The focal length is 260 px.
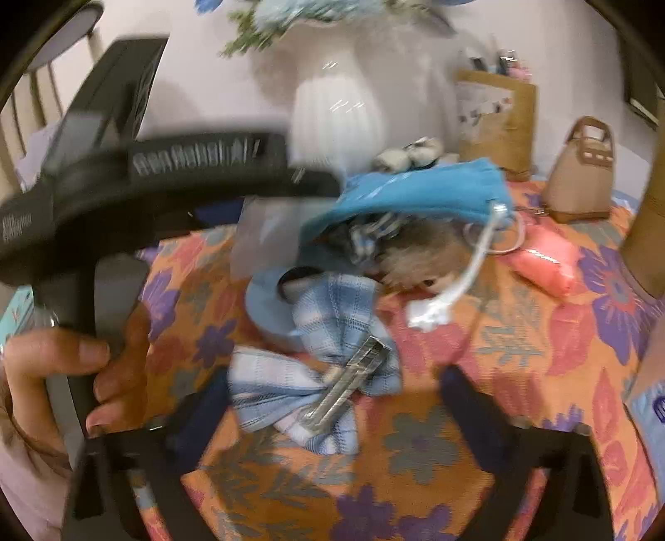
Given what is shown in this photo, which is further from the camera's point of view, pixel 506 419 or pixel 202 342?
pixel 202 342

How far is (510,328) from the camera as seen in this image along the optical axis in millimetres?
119

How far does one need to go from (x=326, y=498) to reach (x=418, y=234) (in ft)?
0.418

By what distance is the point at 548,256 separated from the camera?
114 mm

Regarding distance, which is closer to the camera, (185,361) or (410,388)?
(410,388)

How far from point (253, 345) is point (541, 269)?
0.588 feet

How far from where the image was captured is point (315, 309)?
0.347 ft

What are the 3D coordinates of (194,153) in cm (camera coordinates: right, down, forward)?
(-4.1, -4.2, 5.9)

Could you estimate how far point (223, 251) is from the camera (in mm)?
212

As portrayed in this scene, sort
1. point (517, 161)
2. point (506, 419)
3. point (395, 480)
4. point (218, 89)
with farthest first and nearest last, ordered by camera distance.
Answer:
point (218, 89)
point (517, 161)
point (395, 480)
point (506, 419)

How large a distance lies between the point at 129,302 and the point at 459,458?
154 millimetres

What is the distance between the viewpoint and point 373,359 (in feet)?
0.351

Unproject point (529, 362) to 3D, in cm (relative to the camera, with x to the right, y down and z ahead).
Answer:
(10.2, 3.5, 10.4)

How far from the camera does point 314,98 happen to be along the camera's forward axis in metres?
0.172

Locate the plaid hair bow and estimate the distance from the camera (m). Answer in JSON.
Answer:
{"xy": [315, 382], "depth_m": 0.102}

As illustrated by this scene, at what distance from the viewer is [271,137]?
7.3 cm

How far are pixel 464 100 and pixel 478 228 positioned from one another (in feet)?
0.521

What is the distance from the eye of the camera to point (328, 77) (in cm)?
15.9
